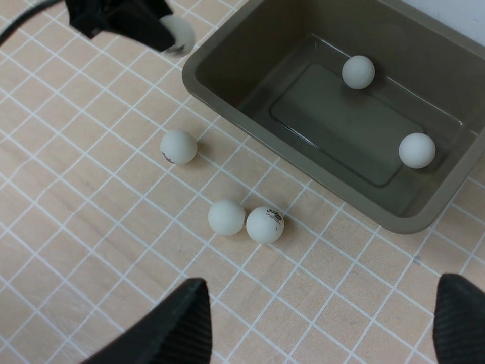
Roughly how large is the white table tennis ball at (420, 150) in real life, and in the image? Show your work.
Physical size ≈ 4.0 cm
Edges: (398, 150), (435, 150)
Apparent size = 435 − 398 = 37 px
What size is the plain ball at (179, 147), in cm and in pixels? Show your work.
Physical size ≈ 3.7 cm
Edges: (179, 130), (179, 164)
Apparent size = 164 − 130 = 34 px
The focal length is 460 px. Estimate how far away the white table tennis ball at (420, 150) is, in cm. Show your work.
Depth = focal length × physical size / apparent size = 460 × 4.0 / 37 = 49.7 cm
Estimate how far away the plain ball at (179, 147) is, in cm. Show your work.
Depth = focal length × physical size / apparent size = 460 × 3.7 / 34 = 50.1 cm
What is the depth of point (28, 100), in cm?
58.2
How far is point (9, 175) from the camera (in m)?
0.541
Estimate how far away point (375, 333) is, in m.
0.465
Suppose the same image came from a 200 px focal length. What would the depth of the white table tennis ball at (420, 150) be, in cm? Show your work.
Depth = focal length × physical size / apparent size = 200 × 4.0 / 37 = 21.6 cm
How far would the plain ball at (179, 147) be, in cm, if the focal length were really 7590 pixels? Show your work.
Depth = focal length × physical size / apparent size = 7590 × 3.7 / 34 = 826.0 cm
